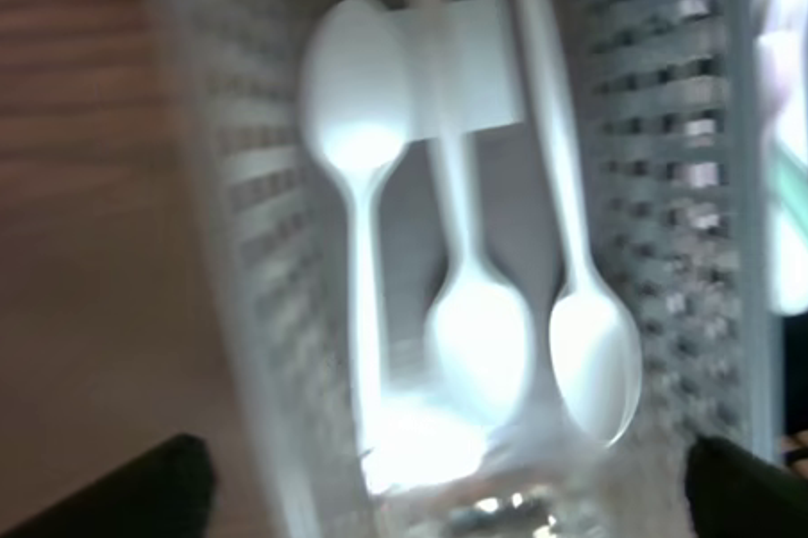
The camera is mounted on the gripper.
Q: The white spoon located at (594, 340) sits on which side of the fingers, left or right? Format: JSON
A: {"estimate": "right"}
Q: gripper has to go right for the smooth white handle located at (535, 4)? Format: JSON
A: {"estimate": true}
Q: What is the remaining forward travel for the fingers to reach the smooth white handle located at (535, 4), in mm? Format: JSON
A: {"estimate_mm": 154}
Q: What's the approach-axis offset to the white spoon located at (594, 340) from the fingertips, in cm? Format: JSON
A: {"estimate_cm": 11.9}
